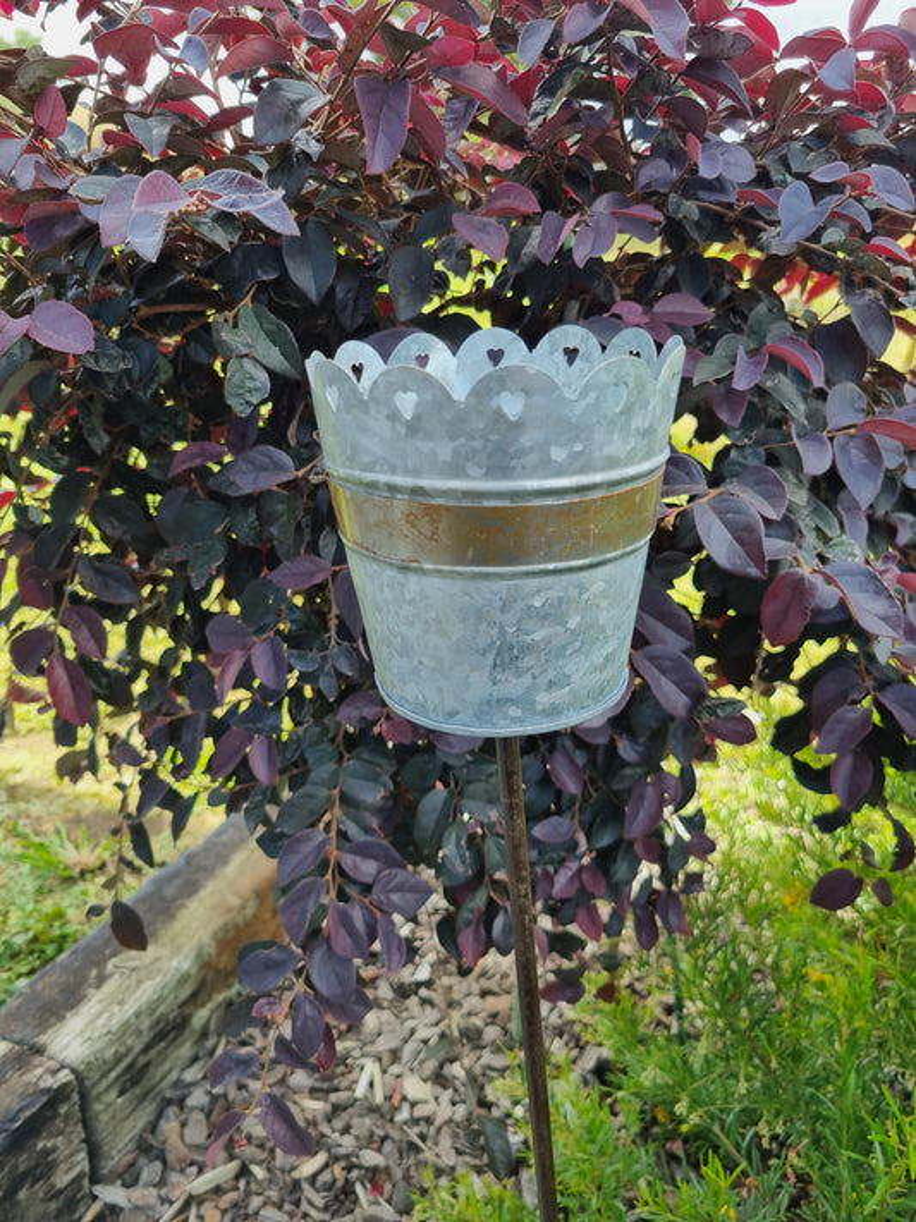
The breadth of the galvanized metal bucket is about 5.7 in.
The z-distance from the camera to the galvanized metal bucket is 15.9 in.
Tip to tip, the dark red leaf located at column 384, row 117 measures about 1.5 in.
